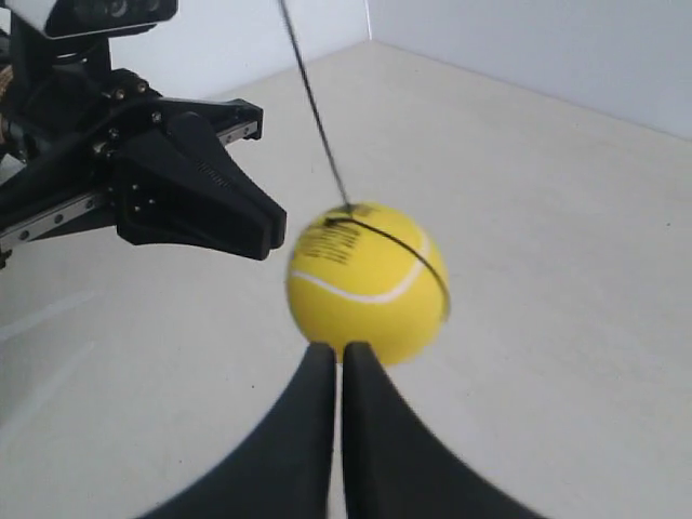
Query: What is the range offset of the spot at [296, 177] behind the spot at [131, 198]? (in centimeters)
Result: 41.5 centimeters
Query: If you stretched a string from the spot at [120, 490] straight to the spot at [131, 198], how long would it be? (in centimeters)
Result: 22.3 centimeters
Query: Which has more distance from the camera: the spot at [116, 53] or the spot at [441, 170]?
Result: The spot at [116, 53]
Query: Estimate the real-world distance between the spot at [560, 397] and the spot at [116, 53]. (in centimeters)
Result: 73.5 centimeters
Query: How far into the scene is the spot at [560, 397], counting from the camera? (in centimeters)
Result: 35.6 centimeters
